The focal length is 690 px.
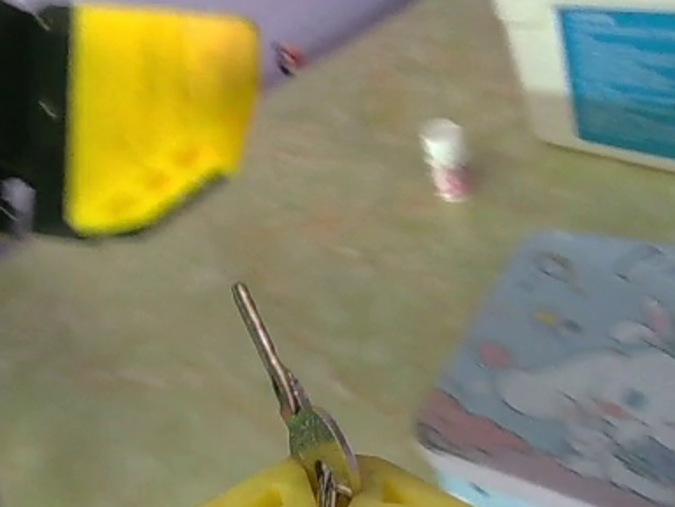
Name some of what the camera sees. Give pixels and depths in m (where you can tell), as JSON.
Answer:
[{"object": "small white bottle", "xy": [447, 157], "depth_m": 0.471}, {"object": "thin silver key", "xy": [279, 371]}]

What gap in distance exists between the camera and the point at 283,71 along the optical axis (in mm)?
835

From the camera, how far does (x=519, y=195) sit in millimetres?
475

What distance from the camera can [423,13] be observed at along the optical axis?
0.778 metres

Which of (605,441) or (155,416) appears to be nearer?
(605,441)

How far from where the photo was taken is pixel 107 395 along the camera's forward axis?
44.8cm

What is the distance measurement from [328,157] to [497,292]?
1.038ft

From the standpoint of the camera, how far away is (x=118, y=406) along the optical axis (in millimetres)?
437

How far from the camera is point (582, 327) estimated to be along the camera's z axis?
0.915 ft

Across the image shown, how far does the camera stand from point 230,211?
578 mm

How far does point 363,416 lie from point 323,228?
18.1 cm

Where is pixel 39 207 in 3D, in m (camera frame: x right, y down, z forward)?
(-0.075, -0.011, 0.168)

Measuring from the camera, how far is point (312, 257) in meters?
0.494

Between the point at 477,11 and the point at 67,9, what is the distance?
0.640 metres

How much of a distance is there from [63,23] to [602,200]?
1.202 feet

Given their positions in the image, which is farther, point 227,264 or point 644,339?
point 227,264

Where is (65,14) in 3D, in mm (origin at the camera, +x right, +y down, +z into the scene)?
(-70, -61, 170)

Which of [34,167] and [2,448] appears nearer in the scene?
[34,167]
